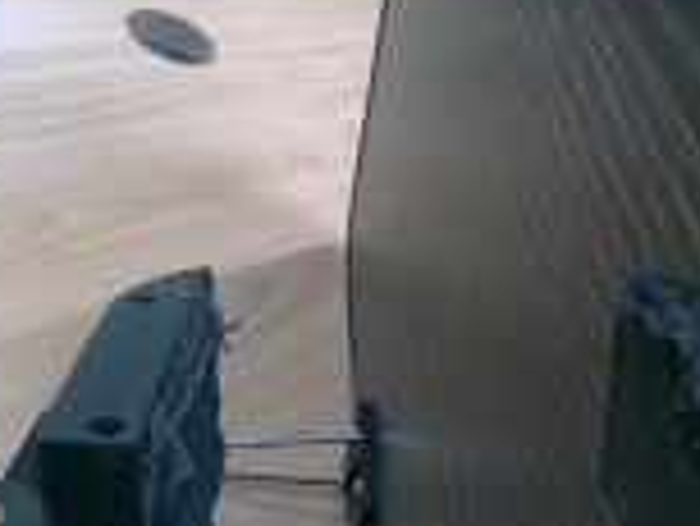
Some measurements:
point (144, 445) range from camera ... 77 mm
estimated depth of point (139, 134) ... 453 mm
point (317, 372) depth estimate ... 388 mm
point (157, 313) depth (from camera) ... 99 mm
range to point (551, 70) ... 195 mm
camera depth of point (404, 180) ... 333 mm
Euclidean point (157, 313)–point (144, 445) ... 23 mm
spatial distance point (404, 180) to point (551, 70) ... 140 mm
